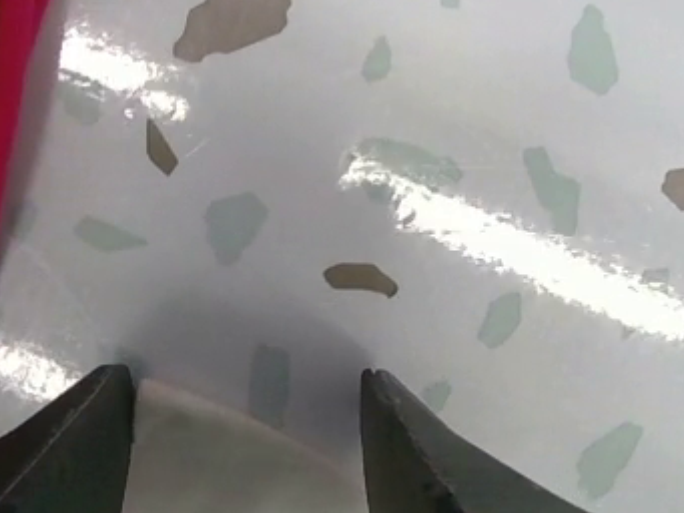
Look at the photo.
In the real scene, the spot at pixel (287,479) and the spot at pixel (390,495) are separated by 5 centimetres, point to point.
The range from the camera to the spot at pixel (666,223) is 15 centimetres.
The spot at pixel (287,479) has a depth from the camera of 16 centimetres.
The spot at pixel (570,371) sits 16 centimetres from the camera.
